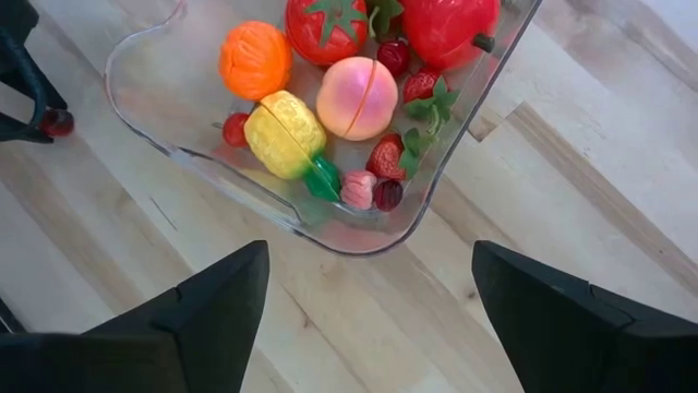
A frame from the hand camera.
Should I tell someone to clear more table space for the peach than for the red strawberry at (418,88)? yes
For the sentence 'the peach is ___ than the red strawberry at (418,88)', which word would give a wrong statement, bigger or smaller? smaller
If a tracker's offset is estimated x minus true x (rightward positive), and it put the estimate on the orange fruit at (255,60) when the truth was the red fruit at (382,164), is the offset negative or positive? negative
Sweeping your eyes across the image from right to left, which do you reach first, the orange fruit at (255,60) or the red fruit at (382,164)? the red fruit
